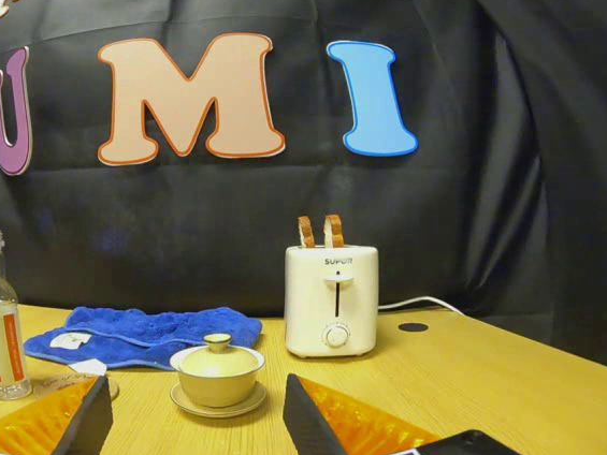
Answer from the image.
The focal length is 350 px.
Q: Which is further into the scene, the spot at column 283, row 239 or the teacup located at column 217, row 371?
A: the spot at column 283, row 239
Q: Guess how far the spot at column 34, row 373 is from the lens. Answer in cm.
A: 29.0 cm
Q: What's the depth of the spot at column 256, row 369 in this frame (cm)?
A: 29.2 cm
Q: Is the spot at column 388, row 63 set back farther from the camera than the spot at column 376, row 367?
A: yes
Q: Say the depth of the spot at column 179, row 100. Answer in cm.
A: 61.2 cm
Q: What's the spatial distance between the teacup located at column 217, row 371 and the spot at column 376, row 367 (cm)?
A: 24.9 cm
